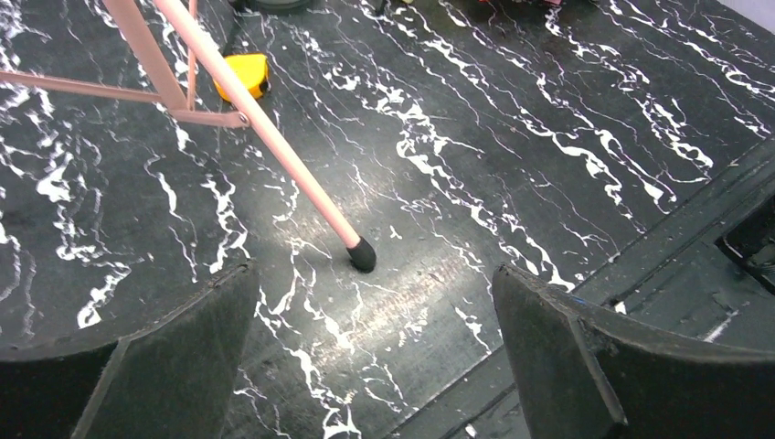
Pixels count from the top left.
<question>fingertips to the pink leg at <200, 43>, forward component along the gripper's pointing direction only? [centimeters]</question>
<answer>15.7 cm</answer>
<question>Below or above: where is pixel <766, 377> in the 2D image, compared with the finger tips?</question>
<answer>below</answer>
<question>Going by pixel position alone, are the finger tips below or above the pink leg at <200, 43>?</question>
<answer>below</answer>
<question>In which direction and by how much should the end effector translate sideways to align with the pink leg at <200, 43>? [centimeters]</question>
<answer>left: 10.8 cm</answer>
